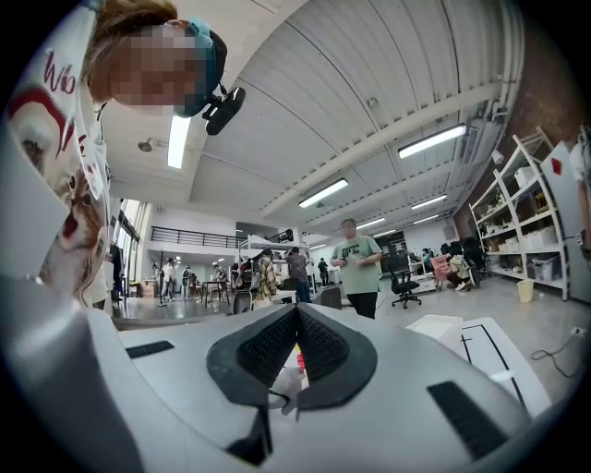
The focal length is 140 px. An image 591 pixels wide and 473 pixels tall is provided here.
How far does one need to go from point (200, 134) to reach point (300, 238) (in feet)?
13.206

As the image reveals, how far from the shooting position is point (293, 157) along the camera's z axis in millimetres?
2228

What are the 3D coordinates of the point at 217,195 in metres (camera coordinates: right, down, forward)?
(-1.889, -0.941, 2.946)

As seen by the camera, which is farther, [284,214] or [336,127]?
[284,214]

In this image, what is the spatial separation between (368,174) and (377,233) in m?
3.402

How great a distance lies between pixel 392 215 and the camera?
4.873m

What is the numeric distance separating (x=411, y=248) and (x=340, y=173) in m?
4.437

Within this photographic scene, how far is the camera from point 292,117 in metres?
1.515

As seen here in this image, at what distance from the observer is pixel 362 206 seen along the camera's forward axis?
4047 millimetres

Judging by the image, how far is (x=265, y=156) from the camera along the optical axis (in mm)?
2129

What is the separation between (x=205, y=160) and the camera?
193.2cm

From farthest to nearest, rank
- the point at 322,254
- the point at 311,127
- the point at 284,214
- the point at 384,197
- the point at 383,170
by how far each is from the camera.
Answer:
1. the point at 322,254
2. the point at 284,214
3. the point at 384,197
4. the point at 383,170
5. the point at 311,127

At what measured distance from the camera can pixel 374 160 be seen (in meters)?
2.367

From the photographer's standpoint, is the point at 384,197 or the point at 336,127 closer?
the point at 336,127

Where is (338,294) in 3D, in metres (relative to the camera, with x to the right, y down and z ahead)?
(0.557, 0.809, 1.791)

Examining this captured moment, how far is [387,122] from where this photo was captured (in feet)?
5.055

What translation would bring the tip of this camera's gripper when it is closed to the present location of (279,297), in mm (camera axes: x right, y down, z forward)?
(-296, 969, 2046)

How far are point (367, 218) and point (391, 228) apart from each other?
45.10 inches

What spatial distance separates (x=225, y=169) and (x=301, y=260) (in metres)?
2.455

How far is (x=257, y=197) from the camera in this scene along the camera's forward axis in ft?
10.834

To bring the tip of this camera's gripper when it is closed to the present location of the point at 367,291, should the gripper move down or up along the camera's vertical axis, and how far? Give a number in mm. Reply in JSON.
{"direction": "down", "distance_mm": 575}

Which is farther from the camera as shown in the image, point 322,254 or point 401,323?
point 322,254

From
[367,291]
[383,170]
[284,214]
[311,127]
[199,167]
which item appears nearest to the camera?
[367,291]

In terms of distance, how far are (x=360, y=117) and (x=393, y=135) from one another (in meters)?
0.577

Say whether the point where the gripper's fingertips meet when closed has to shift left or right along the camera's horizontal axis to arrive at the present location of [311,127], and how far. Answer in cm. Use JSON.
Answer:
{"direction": "right", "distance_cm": 20.2}

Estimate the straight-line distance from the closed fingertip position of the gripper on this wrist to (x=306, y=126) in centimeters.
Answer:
221.8

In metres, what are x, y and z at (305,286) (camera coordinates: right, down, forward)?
(0.168, 1.182, 3.085)
